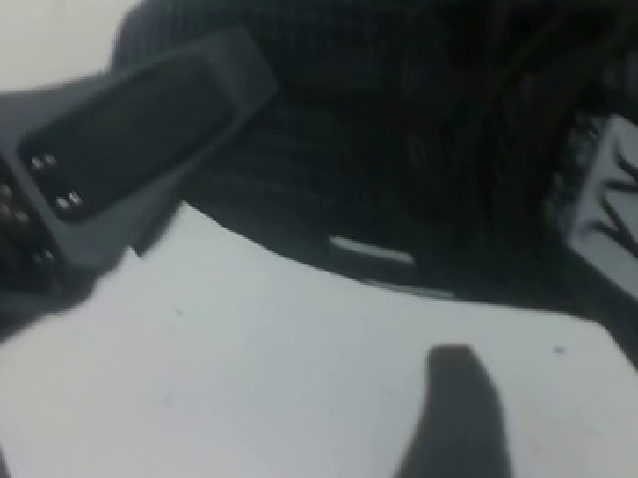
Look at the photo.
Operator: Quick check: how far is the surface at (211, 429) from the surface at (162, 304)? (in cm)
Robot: About 9.0 centimeters
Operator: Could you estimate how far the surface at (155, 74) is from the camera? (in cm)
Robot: About 27.6 centimeters
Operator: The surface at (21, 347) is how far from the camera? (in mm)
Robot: About 731 millimeters
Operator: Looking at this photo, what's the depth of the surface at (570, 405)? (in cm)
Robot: About 47.9 centimeters
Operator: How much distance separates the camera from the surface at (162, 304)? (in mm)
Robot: About 656 millimeters
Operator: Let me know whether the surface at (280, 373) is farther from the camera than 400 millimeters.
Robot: Yep
